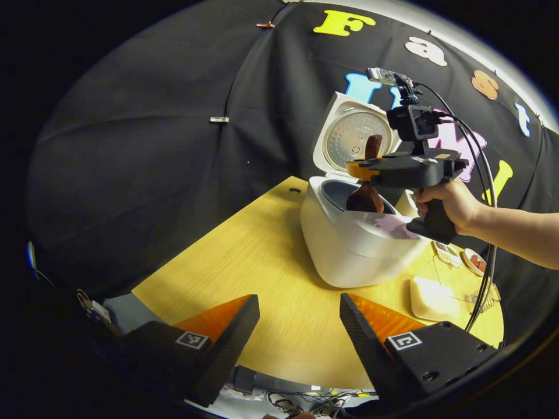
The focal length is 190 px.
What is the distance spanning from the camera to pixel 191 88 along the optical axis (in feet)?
1.71

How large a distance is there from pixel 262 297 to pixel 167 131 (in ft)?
2.33

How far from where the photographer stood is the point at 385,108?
599 millimetres

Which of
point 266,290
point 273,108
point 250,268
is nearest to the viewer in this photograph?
point 266,290

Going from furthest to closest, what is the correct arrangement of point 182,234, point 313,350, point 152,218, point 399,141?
1. point 182,234
2. point 152,218
3. point 399,141
4. point 313,350

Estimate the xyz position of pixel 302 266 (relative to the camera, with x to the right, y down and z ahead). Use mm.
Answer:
(50, 147, 400)

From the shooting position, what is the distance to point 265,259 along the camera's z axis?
40.0 centimetres

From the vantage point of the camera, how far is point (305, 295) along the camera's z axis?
1.079 feet

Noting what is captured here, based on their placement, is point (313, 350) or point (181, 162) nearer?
point (313, 350)

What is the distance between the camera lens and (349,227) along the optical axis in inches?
10.56

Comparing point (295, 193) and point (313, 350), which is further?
point (295, 193)

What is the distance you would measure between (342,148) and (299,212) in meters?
0.27

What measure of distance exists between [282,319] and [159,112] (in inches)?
31.21

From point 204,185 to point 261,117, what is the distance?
47.1 cm

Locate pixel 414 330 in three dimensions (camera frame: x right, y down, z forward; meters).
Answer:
(0.074, 0.078, 0.061)

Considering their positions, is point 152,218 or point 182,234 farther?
point 182,234

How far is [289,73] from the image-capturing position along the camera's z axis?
0.65 m

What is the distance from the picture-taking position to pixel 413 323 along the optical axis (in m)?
0.07

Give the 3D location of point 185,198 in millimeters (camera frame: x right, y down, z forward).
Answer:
(-448, -62, 804)

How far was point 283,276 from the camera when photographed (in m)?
0.36

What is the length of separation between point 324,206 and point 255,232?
204mm

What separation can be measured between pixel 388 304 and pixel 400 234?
0.22 m

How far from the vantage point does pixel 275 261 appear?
0.40 meters
